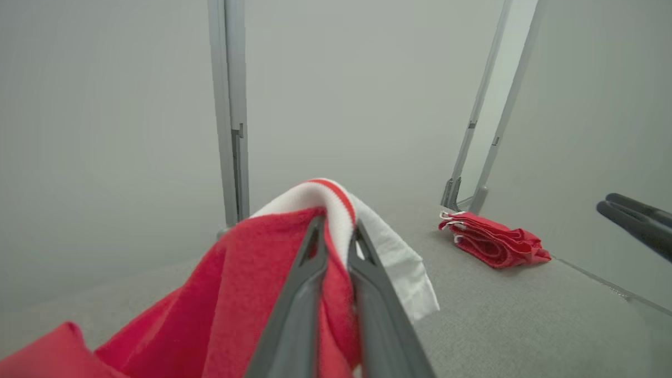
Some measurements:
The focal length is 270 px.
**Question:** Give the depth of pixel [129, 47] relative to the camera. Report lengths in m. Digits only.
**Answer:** 0.47

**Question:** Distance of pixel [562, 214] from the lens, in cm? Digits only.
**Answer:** 88

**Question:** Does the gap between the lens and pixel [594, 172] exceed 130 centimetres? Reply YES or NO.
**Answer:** NO

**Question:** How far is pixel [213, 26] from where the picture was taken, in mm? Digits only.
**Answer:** 538

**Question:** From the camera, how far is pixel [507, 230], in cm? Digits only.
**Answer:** 44

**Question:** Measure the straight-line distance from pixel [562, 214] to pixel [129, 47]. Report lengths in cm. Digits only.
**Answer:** 124

